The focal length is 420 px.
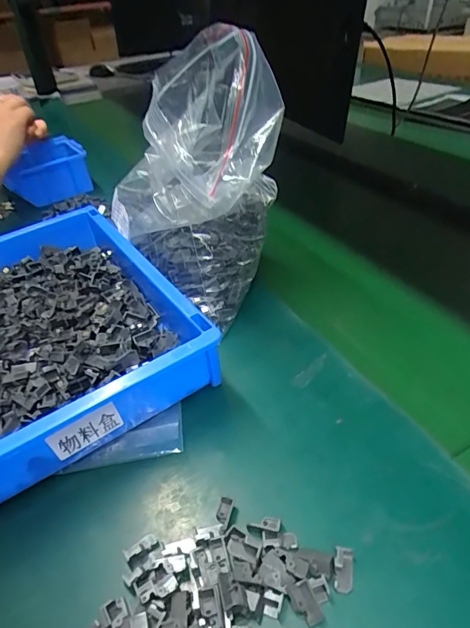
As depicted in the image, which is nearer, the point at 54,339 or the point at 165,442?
the point at 165,442

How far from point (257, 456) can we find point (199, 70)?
0.386 metres

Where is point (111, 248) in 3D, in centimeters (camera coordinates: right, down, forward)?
(-15.1, -8.0, 51.4)

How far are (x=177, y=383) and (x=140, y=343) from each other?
0.223ft

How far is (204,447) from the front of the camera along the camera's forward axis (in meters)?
0.326

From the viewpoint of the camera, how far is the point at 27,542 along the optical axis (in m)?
0.289

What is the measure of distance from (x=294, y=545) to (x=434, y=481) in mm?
106

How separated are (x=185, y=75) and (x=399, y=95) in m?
0.740

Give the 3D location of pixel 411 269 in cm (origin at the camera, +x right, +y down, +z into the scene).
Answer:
(29.7, -7.4, 71.0)

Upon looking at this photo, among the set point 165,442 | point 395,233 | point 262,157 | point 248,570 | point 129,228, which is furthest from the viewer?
point 395,233

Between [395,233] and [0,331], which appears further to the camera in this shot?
[395,233]

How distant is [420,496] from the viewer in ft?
0.917

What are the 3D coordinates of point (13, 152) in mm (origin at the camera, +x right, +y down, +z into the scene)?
(-400, -292, 760)

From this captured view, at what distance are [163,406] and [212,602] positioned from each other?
14.2 cm

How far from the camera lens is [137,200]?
43.0 centimetres

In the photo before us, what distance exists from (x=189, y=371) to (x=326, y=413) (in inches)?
4.47

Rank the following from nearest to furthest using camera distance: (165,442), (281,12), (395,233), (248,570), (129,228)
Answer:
(248,570) → (165,442) → (129,228) → (281,12) → (395,233)

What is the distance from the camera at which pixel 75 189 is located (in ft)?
2.462

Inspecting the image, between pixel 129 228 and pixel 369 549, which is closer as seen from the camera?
pixel 369 549

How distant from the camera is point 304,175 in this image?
0.667m

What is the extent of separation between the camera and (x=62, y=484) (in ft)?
1.022

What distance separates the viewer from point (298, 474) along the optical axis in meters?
0.301

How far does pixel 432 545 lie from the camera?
257mm
